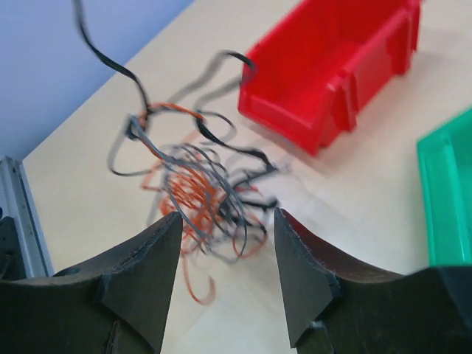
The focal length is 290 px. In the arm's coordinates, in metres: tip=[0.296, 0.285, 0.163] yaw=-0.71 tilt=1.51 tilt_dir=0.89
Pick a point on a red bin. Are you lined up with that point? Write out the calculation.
Red bin: at (325, 60)
Going straight down, the gripper lands at: (292, 288)
Gap right in the picture ≈ 0.080 m
Gap up in the picture ≈ 0.266 m
Picture right, in the arm's axes = (cos(yaw), sin(yaw)) = (cos(-0.71), sin(-0.71)) = (0.758, -0.652)
Picture up, in the arm's axes = (-sin(yaw), cos(yaw)) = (0.652, 0.758)
Move = gap right * picture right + gap up * picture up = 0.080 * (0.758, -0.652) + 0.266 * (0.652, 0.758) = (0.234, 0.149) m
New position = tip + move = (0.296, 0.285) + (0.234, 0.149) = (0.530, 0.434) m
Length of the move = sqrt(0.234^2 + 0.149^2) = 0.277 m
Lined up (within 0.02 m)? 0.277 >= 0.02, so no
